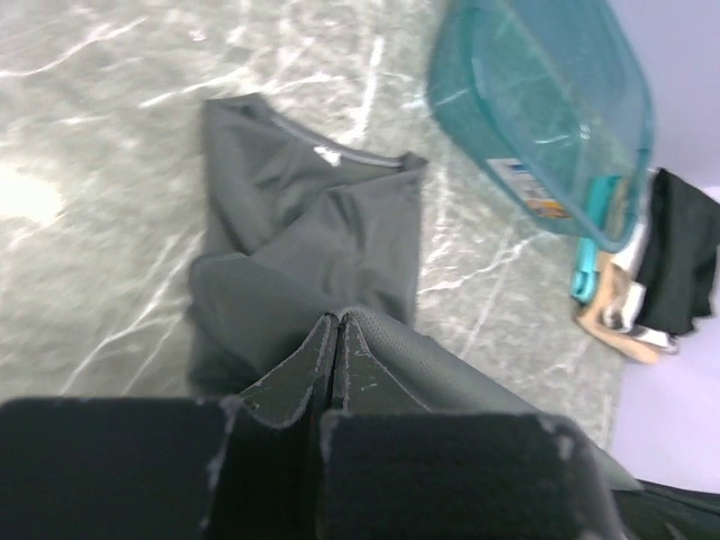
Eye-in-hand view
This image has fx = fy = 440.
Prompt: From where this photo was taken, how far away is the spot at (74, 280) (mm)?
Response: 259 mm

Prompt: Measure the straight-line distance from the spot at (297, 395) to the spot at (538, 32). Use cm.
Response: 59.6 cm

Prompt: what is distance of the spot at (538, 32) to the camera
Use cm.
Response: 53.1 cm

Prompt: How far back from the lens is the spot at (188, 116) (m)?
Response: 0.297 m

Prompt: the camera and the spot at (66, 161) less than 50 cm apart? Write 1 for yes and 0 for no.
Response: 1

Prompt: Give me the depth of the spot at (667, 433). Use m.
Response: 0.688 m

